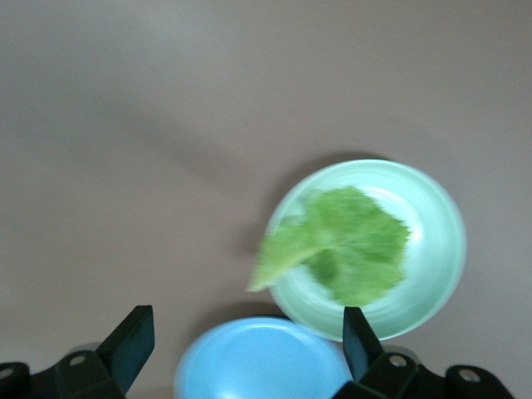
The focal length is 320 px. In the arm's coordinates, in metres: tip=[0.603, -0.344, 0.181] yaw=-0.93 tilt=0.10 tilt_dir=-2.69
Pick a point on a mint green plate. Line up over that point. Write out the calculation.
Mint green plate: at (403, 190)
Where the gripper would land: (262, 227)
Error right in the picture ≈ 0.145 m
Error up in the picture ≈ 0.040 m
Picture right, in the arm's axes = (cos(yaw), sin(yaw)) = (cos(-0.93), sin(-0.93)) = (0.598, -0.802)
Picture up, in the arm's axes = (-sin(yaw), cos(yaw)) = (0.802, 0.598)
Move = error right * picture right + error up * picture up = 0.145 * (0.598, -0.802) + 0.040 * (0.802, 0.598) = (0.119, -0.092) m
Goal = tip + move = (0.603, -0.344) + (0.119, -0.092) = (0.722, -0.436) m
Length of the move = sqrt(0.119^2 + (-0.092)^2) = 0.150 m
Lined up before moving (within 0.02 m)? 0.150 >= 0.02, so no
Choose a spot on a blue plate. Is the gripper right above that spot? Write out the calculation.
Blue plate: at (253, 357)
Where the gripper would land: (262, 227)
Error right in the picture ≈ -0.014 m
Error up in the picture ≈ -0.157 m
Picture right, in the arm's axes = (cos(yaw), sin(yaw)) = (cos(-0.93), sin(-0.93)) = (0.598, -0.802)
Picture up, in the arm's axes = (-sin(yaw), cos(yaw)) = (0.802, 0.598)
Move = error right * picture right + error up * picture up = -0.014 * (0.598, -0.802) + (-0.157) * (0.802, 0.598) = (-0.134, -0.083) m
Goal = tip + move = (0.603, -0.344) + (-0.134, -0.083) = (0.469, -0.427) m
Length of the move = sqrt((-0.134)^2 + (-0.083)^2) = 0.158 m
Lined up (within 0.02 m)? 0.158 >= 0.02, so no
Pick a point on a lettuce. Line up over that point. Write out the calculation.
Lettuce: at (350, 243)
Where the gripper would land: (262, 227)
Error right in the picture ≈ 0.091 m
Error up in the picture ≈ -0.012 m
Picture right, in the arm's axes = (cos(yaw), sin(yaw)) = (cos(-0.93), sin(-0.93)) = (0.598, -0.802)
Picture up, in the arm's axes = (-sin(yaw), cos(yaw)) = (0.802, 0.598)
Move = error right * picture right + error up * picture up = 0.091 * (0.598, -0.802) + (-0.012) * (0.802, 0.598) = (0.045, -0.080) m
Goal = tip + move = (0.603, -0.344) + (0.045, -0.080) = (0.648, -0.424) m
Length of the move = sqrt(0.045^2 + (-0.080)^2) = 0.092 m
Lined up before moving (within 0.02 m)? 0.092 >= 0.02, so no
